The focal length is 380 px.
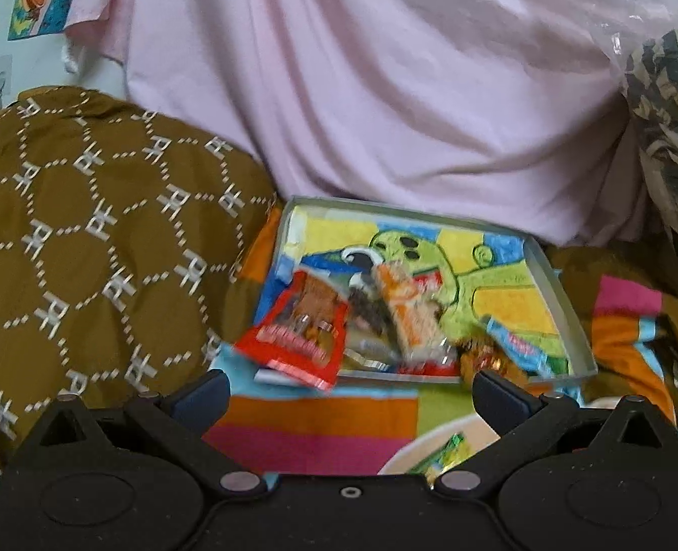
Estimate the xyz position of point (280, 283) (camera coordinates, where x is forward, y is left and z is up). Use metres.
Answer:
(0.378, 0.059, -0.008)

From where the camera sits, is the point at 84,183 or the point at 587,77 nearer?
the point at 84,183

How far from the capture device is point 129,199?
315 mm

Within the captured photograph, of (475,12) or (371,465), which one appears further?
(475,12)

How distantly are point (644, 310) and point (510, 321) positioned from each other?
17.7 centimetres

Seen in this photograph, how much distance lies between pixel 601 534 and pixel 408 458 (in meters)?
0.29

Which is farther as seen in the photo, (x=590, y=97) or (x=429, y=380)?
(x=590, y=97)

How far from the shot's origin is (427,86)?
43.9cm

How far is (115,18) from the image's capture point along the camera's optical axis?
39.3 cm

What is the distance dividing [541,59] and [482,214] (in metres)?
0.26

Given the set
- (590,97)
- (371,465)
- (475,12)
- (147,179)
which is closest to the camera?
(371,465)

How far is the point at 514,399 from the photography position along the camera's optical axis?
101 millimetres

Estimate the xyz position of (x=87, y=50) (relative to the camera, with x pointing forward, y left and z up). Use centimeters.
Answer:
(42.3, 40.6, 36.2)

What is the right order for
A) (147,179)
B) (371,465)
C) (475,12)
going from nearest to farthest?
(371,465)
(147,179)
(475,12)

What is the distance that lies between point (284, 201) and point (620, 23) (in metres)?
0.58

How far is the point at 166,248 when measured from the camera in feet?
1.03

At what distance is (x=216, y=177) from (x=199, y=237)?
79 millimetres

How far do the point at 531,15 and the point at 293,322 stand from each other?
20.05 inches

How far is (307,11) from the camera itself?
1.323 feet

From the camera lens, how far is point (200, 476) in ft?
0.20

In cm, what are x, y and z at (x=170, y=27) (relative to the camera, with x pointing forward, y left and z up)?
(37.5, 22.0, 32.1)

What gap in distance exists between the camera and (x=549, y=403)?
0.09 m

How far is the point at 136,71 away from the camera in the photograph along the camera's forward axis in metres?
0.39
